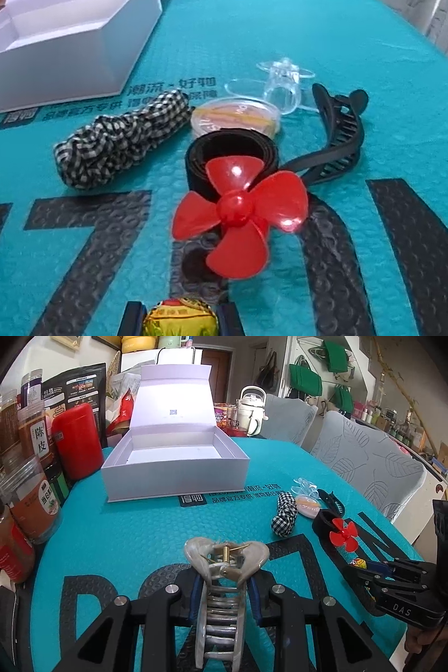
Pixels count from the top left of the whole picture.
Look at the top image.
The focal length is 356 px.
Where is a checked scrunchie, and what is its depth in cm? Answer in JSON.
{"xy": [120, 142], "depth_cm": 18.0}
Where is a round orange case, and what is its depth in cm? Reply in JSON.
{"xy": [238, 113], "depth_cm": 20.0}
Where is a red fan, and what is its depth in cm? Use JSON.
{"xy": [238, 217], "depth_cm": 13.1}
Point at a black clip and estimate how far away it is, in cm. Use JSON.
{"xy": [339, 130], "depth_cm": 17.4}
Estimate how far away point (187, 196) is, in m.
0.149
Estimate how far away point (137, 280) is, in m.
0.151
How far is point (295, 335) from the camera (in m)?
0.124
